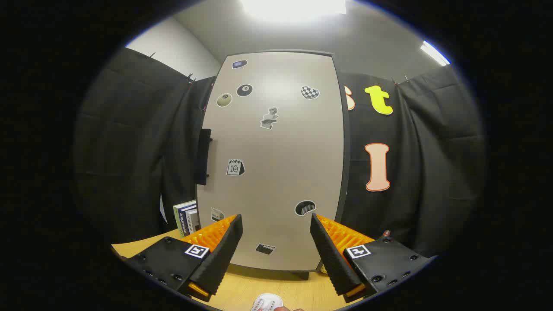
**How far does the camera sit from the point at x=332, y=143?**
I'd say 0.307 metres.

**What's the camera depth reading for the dark handle at x=204, y=156?**
It's about 0.299 metres away.

**Which is more close to camera, the point at x=271, y=235 or the point at x=366, y=204?**
That would be the point at x=271, y=235.

**ok so the point at x=382, y=196 and the closed cabinet door at x=276, y=164, which one is further away from the camera in this shot**
The point at x=382, y=196 is deeper.

**Need the closer of the point at x=382, y=153 and the point at x=298, y=81 to the camera.**
Looks like the point at x=298, y=81.

**i need the depth for the point at x=185, y=173**
About 0.879 metres.

**The dark handle at x=204, y=156 from the closed cabinet door at x=276, y=164, distance?**
~0.173 metres

